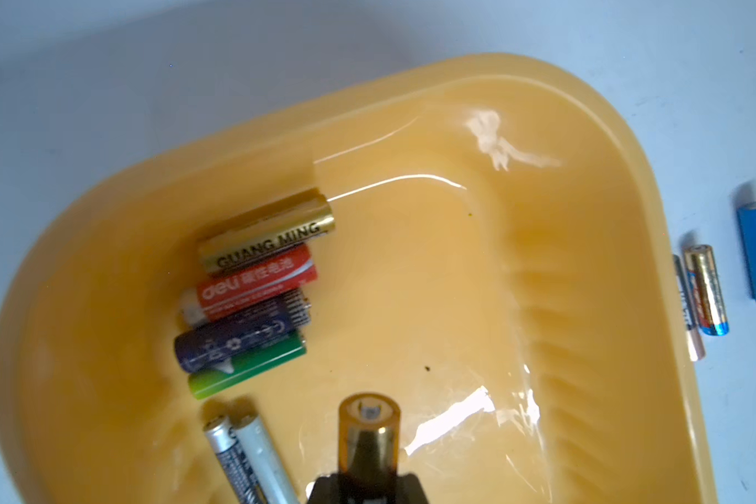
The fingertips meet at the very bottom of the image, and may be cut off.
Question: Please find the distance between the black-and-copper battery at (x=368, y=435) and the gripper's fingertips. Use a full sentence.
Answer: The separation between the fingertips and the black-and-copper battery at (x=368, y=435) measures 2.7 centimeters.

